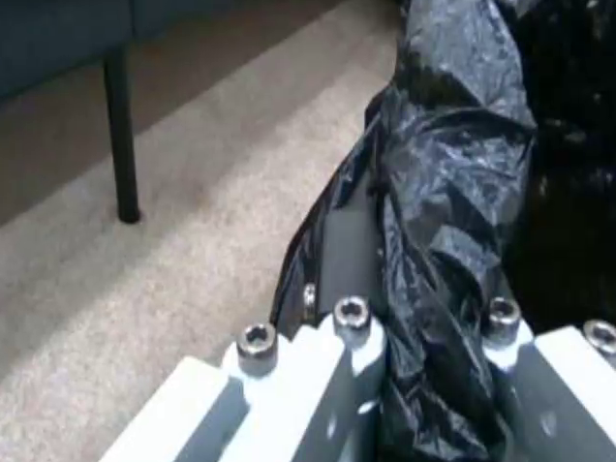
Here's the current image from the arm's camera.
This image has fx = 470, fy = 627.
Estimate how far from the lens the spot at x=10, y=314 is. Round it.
approx. 53 centimetres
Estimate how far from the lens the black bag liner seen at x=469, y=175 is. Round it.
approx. 10 centimetres
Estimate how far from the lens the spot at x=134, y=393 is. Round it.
approx. 49 centimetres
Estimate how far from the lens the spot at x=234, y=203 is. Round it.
approx. 68 centimetres
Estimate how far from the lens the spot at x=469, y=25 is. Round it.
approx. 11 centimetres
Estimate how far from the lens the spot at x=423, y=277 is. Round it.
approx. 9 centimetres
